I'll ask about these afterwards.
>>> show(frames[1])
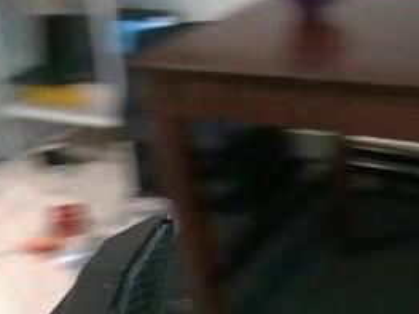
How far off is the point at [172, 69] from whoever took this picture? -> 32.6 inches
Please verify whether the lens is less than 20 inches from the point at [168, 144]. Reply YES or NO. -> NO
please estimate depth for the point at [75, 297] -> 3.4 inches
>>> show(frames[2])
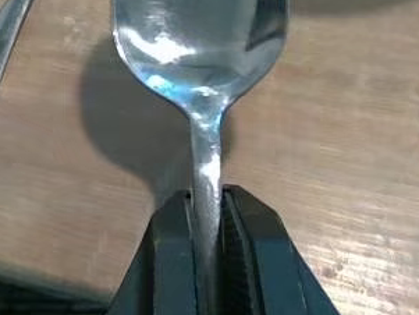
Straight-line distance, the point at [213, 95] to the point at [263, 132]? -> 1.8 inches
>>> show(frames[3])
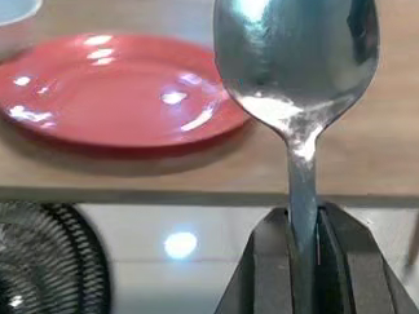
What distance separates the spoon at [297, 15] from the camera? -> 4.8 inches
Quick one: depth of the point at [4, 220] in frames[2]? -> 5.6 inches
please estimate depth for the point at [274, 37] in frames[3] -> 4.9 inches
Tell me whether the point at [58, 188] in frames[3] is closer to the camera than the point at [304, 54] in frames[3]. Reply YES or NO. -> NO
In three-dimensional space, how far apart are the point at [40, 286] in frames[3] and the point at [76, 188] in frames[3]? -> 12.3 inches
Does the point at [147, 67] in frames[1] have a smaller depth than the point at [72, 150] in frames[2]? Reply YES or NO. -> NO
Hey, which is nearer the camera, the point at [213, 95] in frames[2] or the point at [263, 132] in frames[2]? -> the point at [213, 95] in frames[2]
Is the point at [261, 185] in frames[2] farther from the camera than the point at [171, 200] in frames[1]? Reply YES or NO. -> NO
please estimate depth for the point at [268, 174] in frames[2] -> 6.0 inches
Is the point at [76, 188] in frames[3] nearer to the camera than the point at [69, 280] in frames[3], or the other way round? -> the point at [76, 188] in frames[3]
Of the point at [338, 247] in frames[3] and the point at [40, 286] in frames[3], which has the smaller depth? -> the point at [338, 247] in frames[3]
